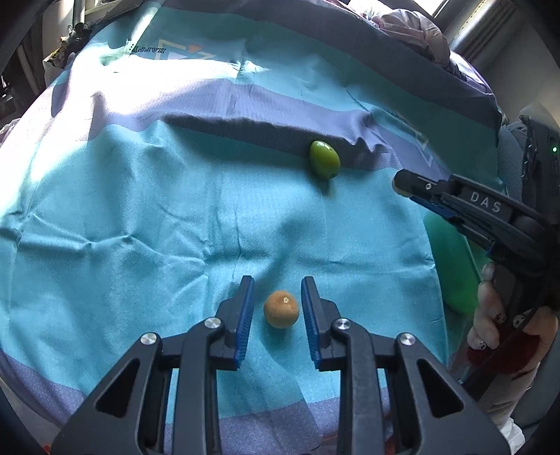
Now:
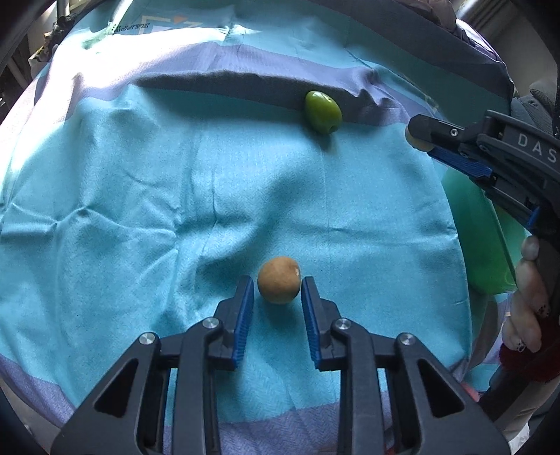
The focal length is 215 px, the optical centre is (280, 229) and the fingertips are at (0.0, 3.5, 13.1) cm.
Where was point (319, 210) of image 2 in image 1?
[321, 246]
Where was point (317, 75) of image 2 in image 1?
[320, 121]
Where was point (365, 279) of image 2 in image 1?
[356, 302]
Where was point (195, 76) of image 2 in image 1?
[218, 121]
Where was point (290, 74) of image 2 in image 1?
[298, 123]
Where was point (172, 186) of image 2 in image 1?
[200, 221]
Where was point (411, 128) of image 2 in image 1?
[396, 180]
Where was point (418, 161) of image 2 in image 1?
[403, 202]
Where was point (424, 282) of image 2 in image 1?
[405, 304]
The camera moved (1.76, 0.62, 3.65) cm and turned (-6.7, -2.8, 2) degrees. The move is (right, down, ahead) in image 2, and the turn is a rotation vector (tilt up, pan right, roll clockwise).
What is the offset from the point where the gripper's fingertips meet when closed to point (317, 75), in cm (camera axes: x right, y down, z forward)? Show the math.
In image 1: (320, 121)
Lens distortion: too large to triangulate
Depth by eye ~ 20.8 cm
Right of the camera ~ 4.5 cm
Down from the camera ~ -18.6 cm
From the fingertips = (right, down, depth) - fingertips = (4.5, -18.6, 20.8) - (0.0, 3.5, 13.1) = (4.5, -22.1, 7.7) cm
Would closing now pinch that exact spot? no
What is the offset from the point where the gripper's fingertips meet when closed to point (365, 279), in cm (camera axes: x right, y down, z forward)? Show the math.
In image 1: (356, 302)
Lens distortion: small
With the camera's turn undone = (356, 302) rotated by (6.7, 2.8, -2) degrees = (367, 273)
Parallax in y = 273 - 279 = -6 px, too small to triangulate
Depth by eye ~ 14.8 cm
Right of the camera ~ 6.3 cm
Down from the camera ~ 3.8 cm
From the fingertips = (right, down, depth) - fingertips = (6.3, 3.8, 14.8) - (0.0, 3.5, 13.1) = (6.3, 0.3, 1.7) cm
Would closing now pinch that exact spot? no
